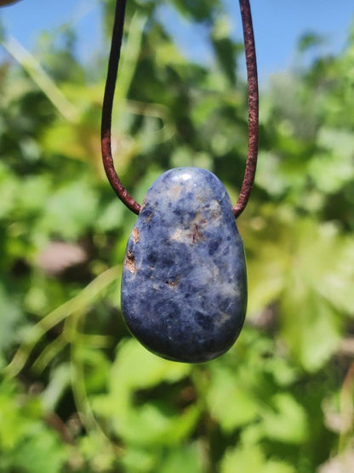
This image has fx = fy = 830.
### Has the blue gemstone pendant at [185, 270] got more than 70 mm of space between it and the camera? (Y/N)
Y.

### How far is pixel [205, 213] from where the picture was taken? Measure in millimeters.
About 138 mm.

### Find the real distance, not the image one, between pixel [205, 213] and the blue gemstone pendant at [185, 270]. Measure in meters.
About 0.010 m.

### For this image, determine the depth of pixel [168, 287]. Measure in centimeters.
About 13.7 cm.

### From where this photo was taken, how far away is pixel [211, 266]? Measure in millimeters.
About 137 mm.

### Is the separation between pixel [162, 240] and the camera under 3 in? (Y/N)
N.

